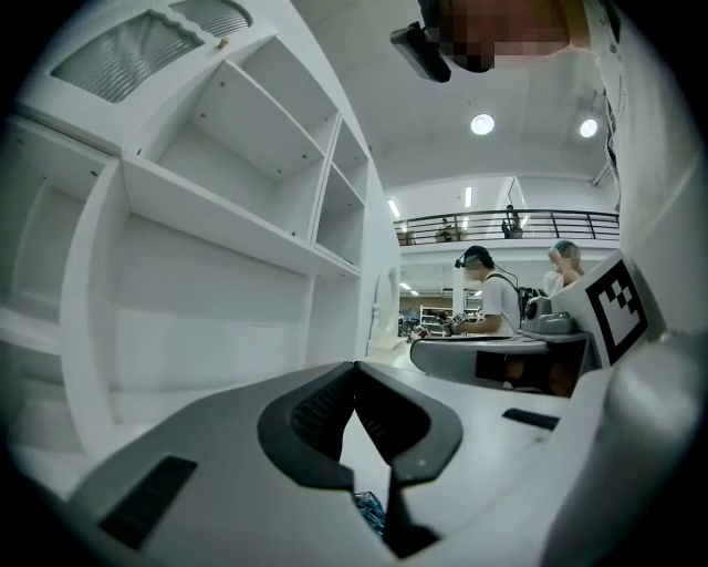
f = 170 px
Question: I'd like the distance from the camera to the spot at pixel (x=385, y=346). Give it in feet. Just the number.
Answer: 4.8

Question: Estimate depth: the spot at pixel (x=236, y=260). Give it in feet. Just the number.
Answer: 1.5

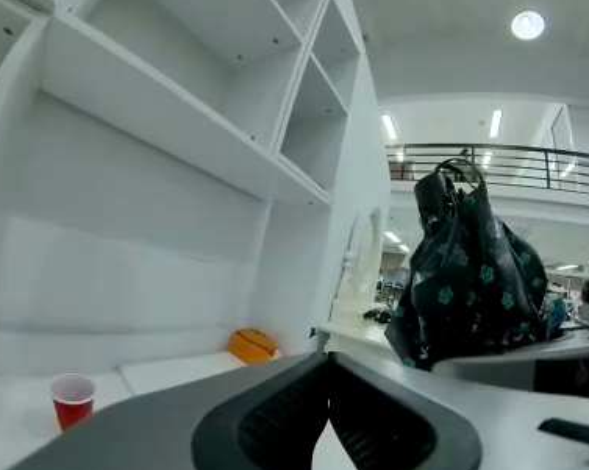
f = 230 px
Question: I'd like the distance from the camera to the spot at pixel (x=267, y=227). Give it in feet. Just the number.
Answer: 2.7

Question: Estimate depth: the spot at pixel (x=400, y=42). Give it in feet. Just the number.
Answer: 11.7

